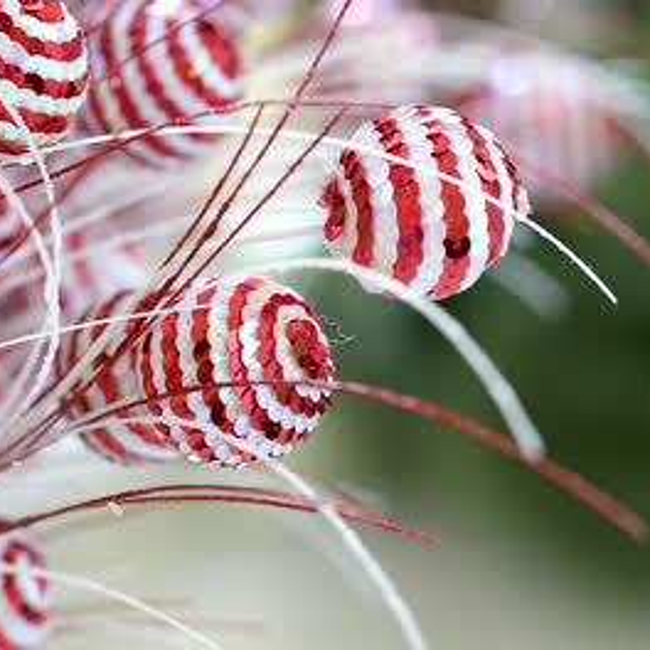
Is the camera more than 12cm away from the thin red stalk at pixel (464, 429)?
yep

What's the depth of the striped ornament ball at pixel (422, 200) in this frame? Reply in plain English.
Maybe 28.3cm.

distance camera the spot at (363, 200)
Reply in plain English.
It's roughly 28.7cm from the lens.

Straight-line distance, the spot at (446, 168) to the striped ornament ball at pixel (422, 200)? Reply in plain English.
It comes to 0.6cm.

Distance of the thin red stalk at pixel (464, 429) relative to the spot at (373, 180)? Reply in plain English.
Roughly 3.8cm in a straight line.

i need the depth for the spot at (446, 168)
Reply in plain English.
Looks like 28.3cm.

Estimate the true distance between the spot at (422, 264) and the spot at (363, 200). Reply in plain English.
Looks like 1.3cm.

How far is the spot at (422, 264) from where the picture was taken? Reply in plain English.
The depth is 28.5cm.

